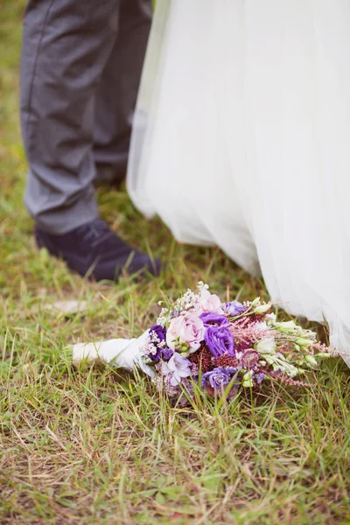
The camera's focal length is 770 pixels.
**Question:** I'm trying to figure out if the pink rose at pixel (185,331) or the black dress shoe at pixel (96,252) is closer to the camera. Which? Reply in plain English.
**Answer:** Checking the pink rose at pixel (185,331) against the black dress shoe at pixel (96,252), the one with less depth is the pink rose.

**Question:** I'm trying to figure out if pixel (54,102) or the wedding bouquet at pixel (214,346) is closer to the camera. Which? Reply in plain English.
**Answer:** Checking pixel (54,102) against the wedding bouquet at pixel (214,346), the one with less depth is the wedding bouquet at pixel (214,346).

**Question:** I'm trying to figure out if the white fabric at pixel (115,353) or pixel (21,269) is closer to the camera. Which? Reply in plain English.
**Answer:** Checking the white fabric at pixel (115,353) against pixel (21,269), the one with less depth is the white fabric at pixel (115,353).

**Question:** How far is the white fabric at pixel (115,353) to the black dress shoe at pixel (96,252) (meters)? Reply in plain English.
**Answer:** The 3D distance between the white fabric at pixel (115,353) and the black dress shoe at pixel (96,252) comes to 0.381 meters.

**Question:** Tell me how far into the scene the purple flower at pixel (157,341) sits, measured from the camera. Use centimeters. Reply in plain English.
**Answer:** Looking through the camera, the purple flower at pixel (157,341) is about 118.7 centimeters away.

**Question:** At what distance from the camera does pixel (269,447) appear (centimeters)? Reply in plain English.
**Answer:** The distance from the camera to pixel (269,447) is 114.3 centimeters.

